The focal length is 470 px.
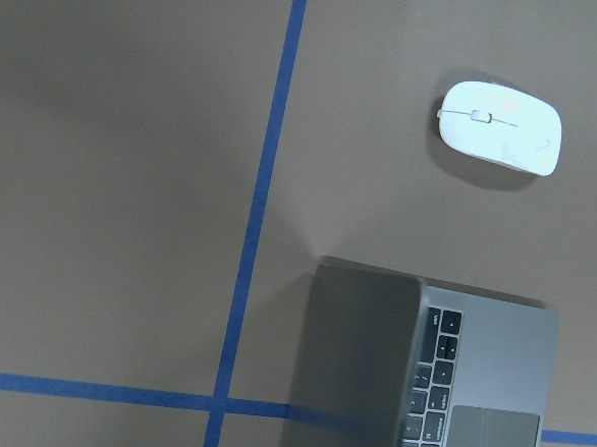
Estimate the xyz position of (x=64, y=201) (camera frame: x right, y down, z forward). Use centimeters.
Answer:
(-14.5, -1.4, 29.1)

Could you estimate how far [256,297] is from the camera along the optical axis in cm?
32.5

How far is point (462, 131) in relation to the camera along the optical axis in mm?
359

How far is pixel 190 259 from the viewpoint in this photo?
12.31 inches

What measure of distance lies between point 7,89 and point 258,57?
15.8cm

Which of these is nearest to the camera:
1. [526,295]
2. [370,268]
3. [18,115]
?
[18,115]

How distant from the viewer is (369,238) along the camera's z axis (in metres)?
0.35

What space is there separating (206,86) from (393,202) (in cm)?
15.9

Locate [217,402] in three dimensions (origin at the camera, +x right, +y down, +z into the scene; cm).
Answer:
(-5.4, 12.0, 31.4)

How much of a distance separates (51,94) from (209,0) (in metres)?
0.12

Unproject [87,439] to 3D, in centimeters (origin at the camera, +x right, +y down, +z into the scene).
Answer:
(-13.2, 13.5, 29.1)

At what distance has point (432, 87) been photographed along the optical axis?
372mm

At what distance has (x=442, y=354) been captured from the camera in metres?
0.35

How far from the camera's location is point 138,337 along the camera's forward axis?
301 mm

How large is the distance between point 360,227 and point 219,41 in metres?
0.16

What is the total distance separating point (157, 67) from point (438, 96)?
0.695 feet

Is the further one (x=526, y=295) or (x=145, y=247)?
(x=526, y=295)

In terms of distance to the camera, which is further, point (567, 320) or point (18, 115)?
point (567, 320)

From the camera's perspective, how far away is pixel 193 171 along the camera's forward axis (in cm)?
31.4

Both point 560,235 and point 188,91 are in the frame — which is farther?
point 560,235

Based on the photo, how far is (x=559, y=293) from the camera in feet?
1.32

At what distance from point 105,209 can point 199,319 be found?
0.306 ft

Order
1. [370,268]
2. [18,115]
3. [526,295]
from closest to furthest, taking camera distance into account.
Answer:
[18,115] → [370,268] → [526,295]
